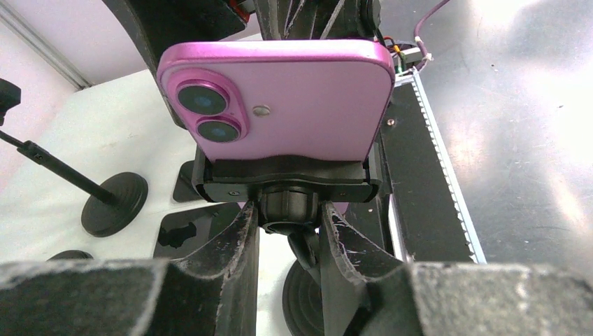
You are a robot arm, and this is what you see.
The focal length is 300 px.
### Give the depth of pixel (148, 212) relative to the camera. Answer in inches. Tell me briefly.
Relative to the camera, pixel (148, 212) sits at a depth of 17.9 in.

### Give the depth of pixel (447, 292) relative to the camera. Answer in inches. Tell me briefly.
Relative to the camera, pixel (447, 292) sits at a depth of 1.2 in.

### Give the depth of pixel (50, 108) relative to the camera. Answer in inches. Tell me briefly.
Relative to the camera, pixel (50, 108) sits at a depth of 30.5 in.

